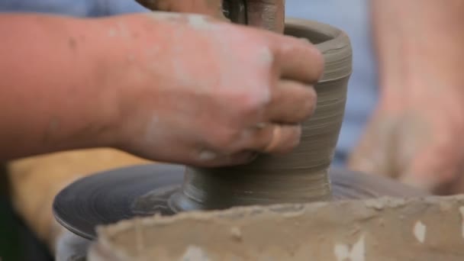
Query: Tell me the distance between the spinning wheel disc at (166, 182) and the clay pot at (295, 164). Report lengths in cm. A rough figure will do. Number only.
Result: 13
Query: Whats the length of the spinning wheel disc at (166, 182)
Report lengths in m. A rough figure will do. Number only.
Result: 0.24
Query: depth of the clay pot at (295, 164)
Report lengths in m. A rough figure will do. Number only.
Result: 0.75
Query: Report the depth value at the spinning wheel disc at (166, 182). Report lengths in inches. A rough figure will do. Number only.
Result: 33
